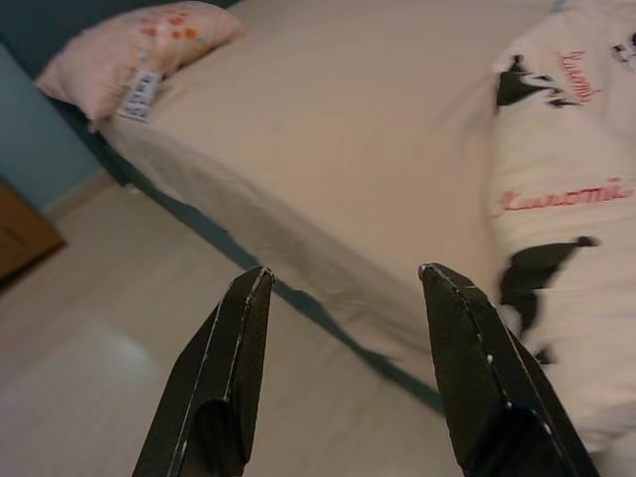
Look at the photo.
[request] Would the spot at (127,65) be farther from the viewpoint than the spot at (326,267)? Return JSON.
[reply] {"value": true}
[request] Depth to the spot at (316,228), please. [cm] Return JSON.
[reply] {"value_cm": 68.5}
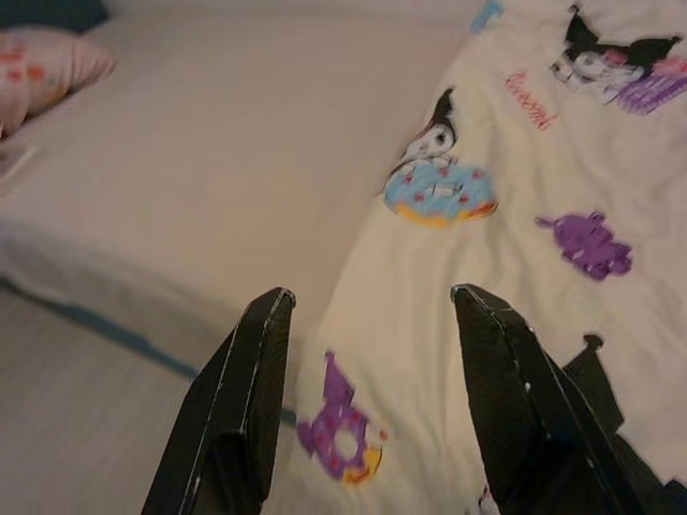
[request] Would the spot at (260,133) be farther from the viewpoint than the spot at (529,221)? Return JSON.
[reply] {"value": true}
[request] Depth to the spot at (268,460), please. [cm] Return JSON.
[reply] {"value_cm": 8.3}
